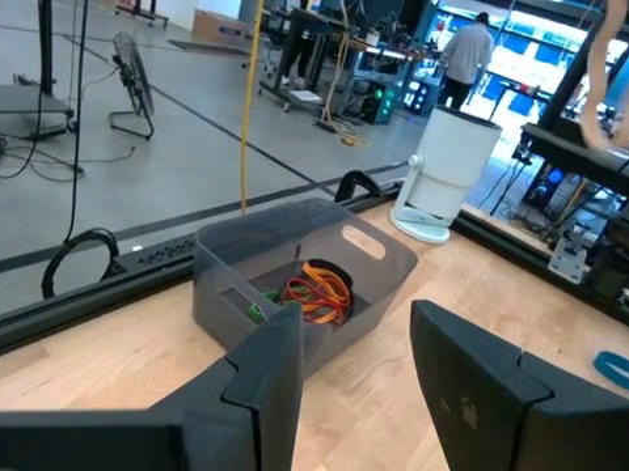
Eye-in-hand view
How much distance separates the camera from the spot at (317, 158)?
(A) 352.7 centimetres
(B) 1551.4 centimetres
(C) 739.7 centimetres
(A)
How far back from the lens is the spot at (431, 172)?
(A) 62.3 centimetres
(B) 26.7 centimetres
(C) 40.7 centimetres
(A)
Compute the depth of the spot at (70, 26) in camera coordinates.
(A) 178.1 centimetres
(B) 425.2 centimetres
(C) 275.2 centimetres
(B)
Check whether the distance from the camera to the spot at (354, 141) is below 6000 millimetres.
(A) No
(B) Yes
(B)
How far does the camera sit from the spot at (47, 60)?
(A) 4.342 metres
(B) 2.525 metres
(B)
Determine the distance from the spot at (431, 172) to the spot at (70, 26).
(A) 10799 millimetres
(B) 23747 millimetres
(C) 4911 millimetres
(C)
